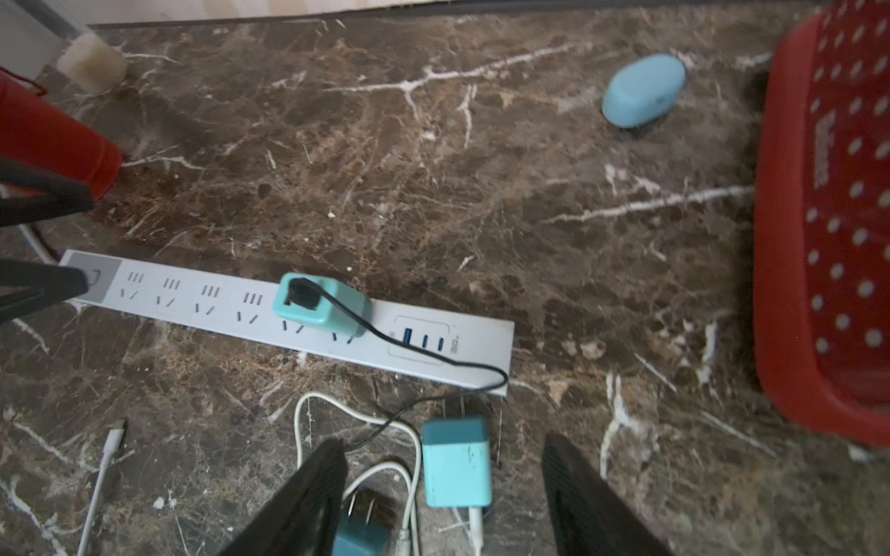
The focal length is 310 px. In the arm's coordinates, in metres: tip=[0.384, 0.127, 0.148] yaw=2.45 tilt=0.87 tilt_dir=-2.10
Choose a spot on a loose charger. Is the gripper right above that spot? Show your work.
Loose charger: pixel (458, 463)
Going straight down, the gripper lands at: (477, 433)
Error right in the picture: about -0.012 m
Error up in the picture: about -0.015 m
Picture right, in the arm's axes = (cos(yaw), sin(yaw)) = (cos(2.45), sin(2.45)) = (-0.770, 0.638)
Picture up, in the arm's axes = (-sin(yaw), cos(yaw)) = (-0.638, -0.770)
Move = error right * picture right + error up * picture up = -0.012 * (-0.770, 0.638) + (-0.015) * (-0.638, -0.770) = (0.019, 0.004) m
Goal = tip + move = (0.384, 0.127) + (0.019, 0.004) = (0.403, 0.131) m
Distance to move = sqrt(0.019^2 + 0.004^2) = 0.019 m
Lined up (within 0.02 m)? 0.019 < 0.02, so yes
